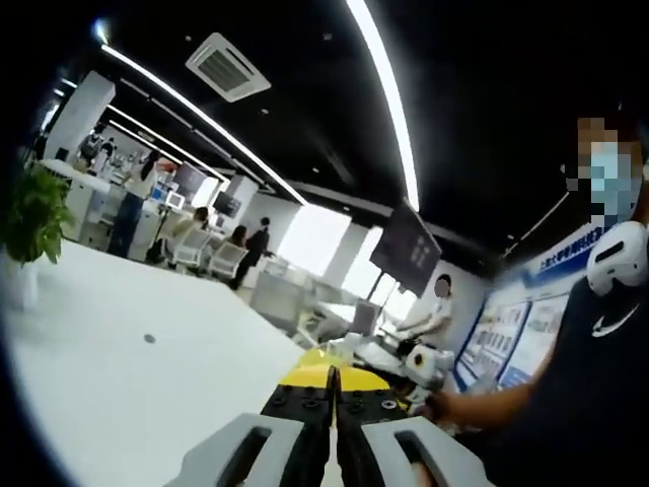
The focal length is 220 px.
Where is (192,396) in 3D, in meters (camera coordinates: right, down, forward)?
(-0.326, 0.301, 0.333)

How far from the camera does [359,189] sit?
3.934 metres

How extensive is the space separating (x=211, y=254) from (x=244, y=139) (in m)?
2.398

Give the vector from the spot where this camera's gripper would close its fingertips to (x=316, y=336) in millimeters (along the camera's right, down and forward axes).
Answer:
(-207, 755, 2145)

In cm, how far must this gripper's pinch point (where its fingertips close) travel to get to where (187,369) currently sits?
52.4

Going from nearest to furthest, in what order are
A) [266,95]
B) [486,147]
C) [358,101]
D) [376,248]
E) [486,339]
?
[376,248], [486,147], [358,101], [266,95], [486,339]

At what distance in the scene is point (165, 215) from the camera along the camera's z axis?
2.394m

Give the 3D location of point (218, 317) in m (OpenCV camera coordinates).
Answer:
(-0.501, 0.229, 0.797)

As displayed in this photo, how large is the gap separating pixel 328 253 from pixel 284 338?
4293 mm

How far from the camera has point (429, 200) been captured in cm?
301.7

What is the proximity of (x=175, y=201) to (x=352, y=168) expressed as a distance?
2.861 meters

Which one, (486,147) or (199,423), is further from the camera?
(486,147)

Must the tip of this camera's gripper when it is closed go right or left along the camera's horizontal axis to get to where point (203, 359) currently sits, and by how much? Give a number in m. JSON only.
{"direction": "left", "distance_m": 0.380}

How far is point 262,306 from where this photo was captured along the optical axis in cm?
151.5

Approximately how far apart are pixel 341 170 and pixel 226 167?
4.128 metres

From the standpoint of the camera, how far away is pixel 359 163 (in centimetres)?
308.3

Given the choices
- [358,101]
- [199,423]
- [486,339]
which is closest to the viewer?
[199,423]

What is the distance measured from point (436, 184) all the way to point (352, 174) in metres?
1.511

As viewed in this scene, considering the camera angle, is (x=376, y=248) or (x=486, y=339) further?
(x=486, y=339)

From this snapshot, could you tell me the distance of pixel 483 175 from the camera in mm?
1862

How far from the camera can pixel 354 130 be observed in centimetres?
232.2

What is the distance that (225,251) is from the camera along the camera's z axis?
8.958ft

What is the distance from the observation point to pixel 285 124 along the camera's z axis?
2612 mm

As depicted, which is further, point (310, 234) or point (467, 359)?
point (310, 234)

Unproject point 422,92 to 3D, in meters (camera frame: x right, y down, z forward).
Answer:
(0.743, -1.466, 1.292)

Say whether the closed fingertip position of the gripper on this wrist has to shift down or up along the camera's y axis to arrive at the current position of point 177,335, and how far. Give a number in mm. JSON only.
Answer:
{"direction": "down", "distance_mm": 173}

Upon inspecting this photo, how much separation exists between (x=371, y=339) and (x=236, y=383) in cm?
89.6
